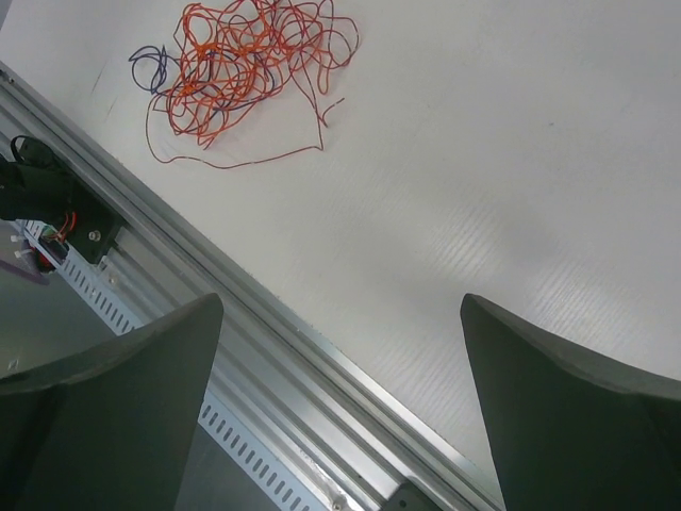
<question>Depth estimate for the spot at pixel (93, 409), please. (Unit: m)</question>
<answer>Roughly 0.074 metres.</answer>
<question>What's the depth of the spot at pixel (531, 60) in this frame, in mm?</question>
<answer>Roughly 330 millimetres.</answer>
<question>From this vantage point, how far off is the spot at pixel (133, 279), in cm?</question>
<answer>Roughly 47.3 centimetres.</answer>
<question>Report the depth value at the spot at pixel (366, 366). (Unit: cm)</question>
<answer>Roughly 37.6 centimetres.</answer>
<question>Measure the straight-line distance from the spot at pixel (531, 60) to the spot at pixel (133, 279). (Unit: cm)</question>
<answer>Roughly 45.7 centimetres.</answer>
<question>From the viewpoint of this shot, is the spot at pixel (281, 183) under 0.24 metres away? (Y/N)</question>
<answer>N.</answer>
